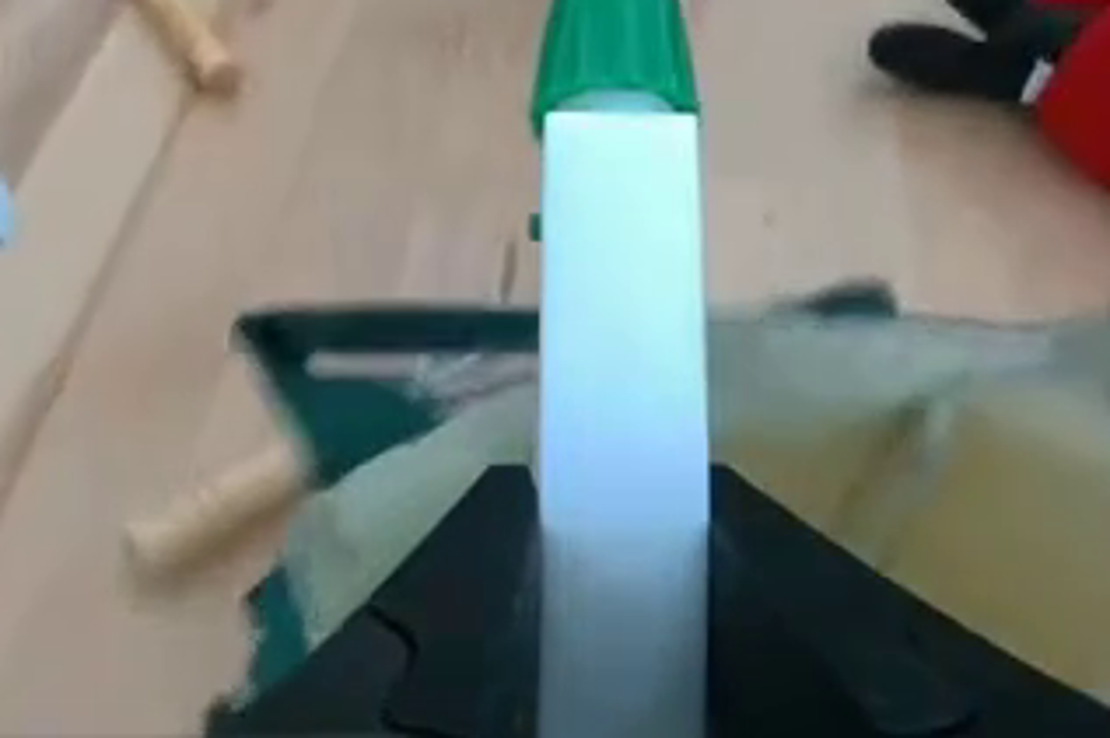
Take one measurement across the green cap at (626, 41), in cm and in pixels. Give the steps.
Physical size ~ 1.5 cm
Endpoints: (541, 53), (683, 34)
Apparent size = sqrt((683 - 541)**2 + (53 - 34)**2) = 143 px
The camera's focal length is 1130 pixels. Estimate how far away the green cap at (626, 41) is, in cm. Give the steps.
Depth = focal length * physical size / apparent size = 1130 * 1.5 / 143 = 11.9 cm
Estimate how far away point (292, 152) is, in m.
0.433
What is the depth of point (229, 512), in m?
0.319
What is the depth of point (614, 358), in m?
0.099
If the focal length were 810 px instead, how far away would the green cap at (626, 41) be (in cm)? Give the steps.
Depth = focal length * physical size / apparent size = 810 * 1.5 / 143 = 8.5 cm
